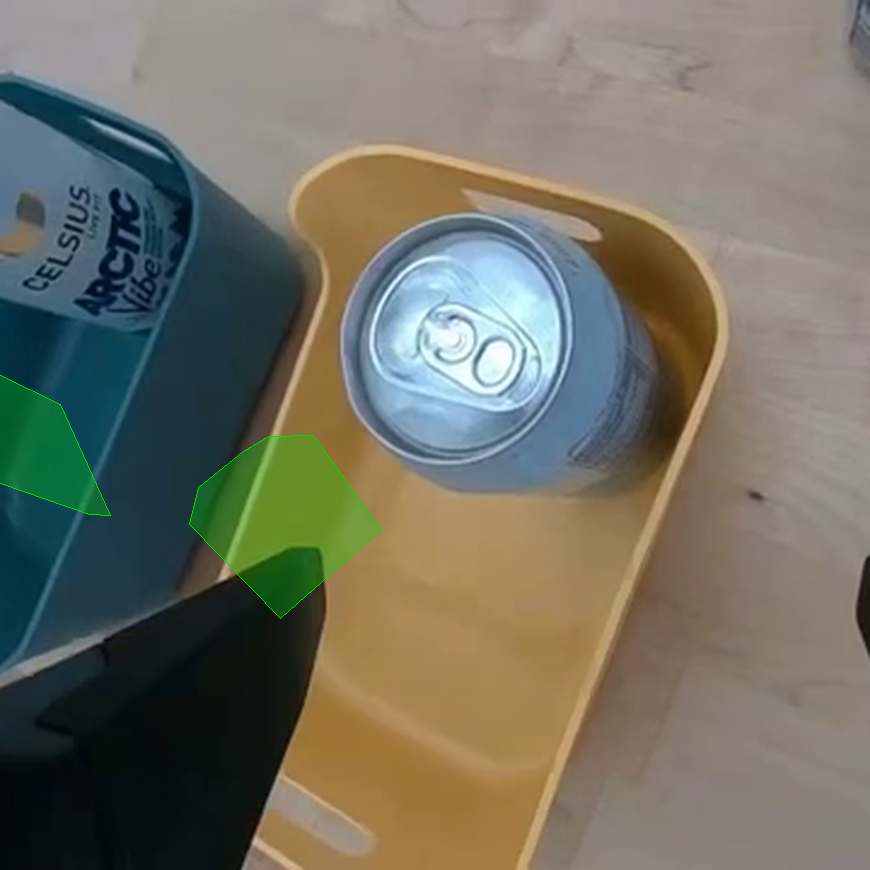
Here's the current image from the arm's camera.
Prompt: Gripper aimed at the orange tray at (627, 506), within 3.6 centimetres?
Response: no

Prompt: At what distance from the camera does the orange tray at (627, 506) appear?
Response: 27.4 centimetres

